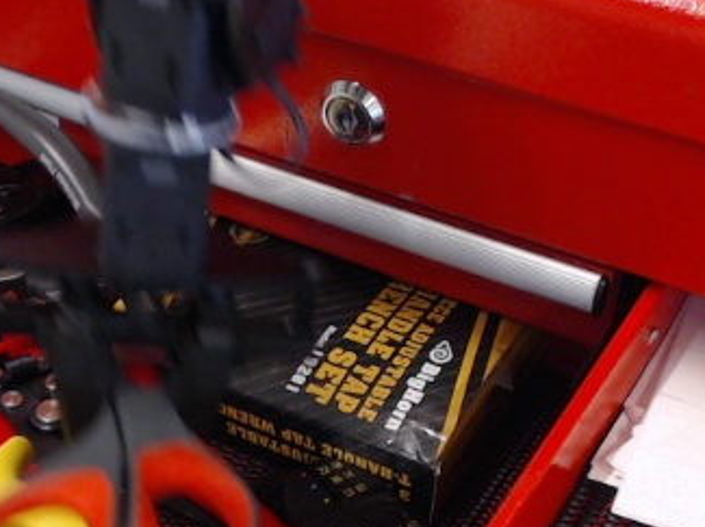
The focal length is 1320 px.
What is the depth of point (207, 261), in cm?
37.0
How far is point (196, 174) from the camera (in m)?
0.340
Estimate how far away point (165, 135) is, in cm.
32.5
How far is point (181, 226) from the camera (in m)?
0.349
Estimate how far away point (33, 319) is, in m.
0.369
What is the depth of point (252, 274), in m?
0.368
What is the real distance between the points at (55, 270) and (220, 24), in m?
0.080
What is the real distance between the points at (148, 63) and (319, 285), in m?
0.079
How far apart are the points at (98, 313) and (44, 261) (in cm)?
2.4
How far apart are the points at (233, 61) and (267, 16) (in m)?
0.015
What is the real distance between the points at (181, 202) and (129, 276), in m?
0.026
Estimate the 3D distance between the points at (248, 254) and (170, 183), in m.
0.042
